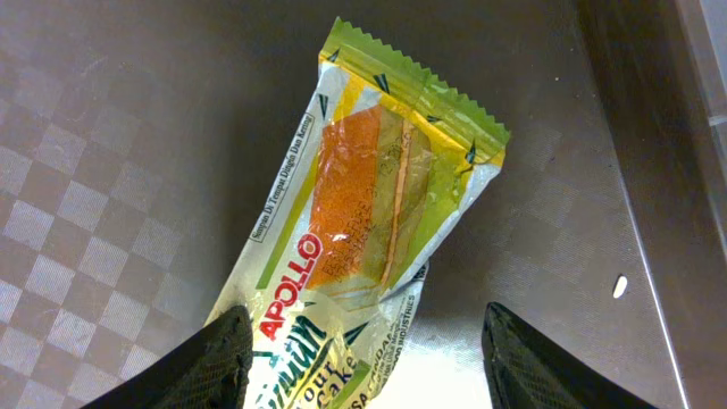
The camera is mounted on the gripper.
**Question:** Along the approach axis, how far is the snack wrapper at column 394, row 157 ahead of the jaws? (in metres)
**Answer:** 0.013 metres.

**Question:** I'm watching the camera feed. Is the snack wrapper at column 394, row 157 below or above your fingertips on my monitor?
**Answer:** Above.

